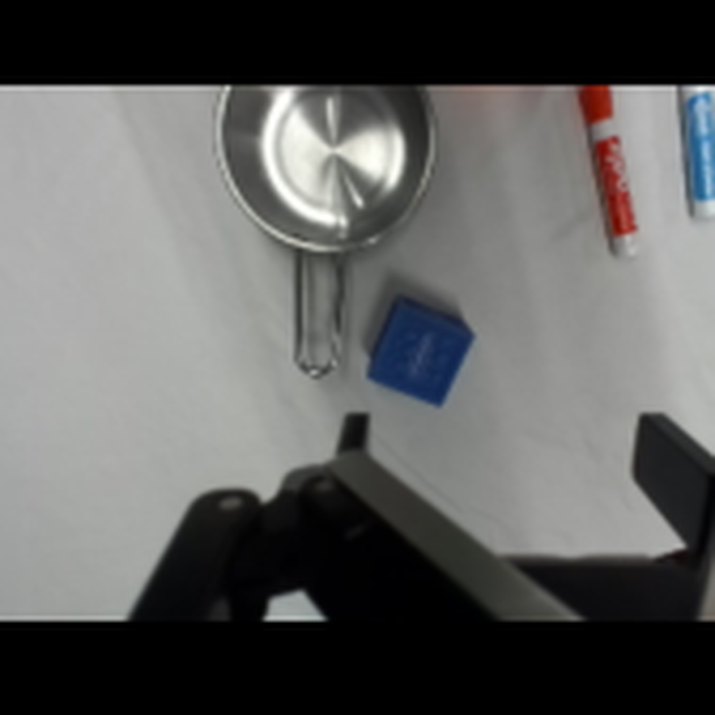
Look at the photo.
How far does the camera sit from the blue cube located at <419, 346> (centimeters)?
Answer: 34.6 cm
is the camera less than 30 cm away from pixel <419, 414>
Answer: no
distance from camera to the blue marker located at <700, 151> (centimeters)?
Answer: 33.6 cm
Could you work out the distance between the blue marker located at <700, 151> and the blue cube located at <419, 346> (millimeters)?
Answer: 237 mm
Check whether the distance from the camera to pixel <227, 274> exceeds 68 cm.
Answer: no
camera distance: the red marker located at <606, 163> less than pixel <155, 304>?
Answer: yes
